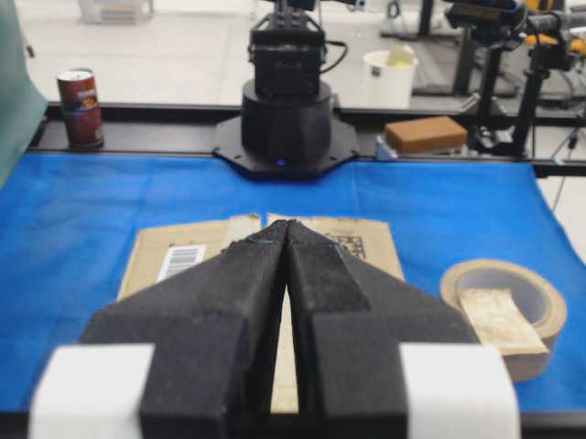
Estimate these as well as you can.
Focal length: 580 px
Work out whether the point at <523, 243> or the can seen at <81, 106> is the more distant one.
the can seen at <81, 106>
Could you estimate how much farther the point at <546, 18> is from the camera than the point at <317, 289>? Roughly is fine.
66 centimeters
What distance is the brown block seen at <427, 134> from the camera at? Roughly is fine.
80 centimeters
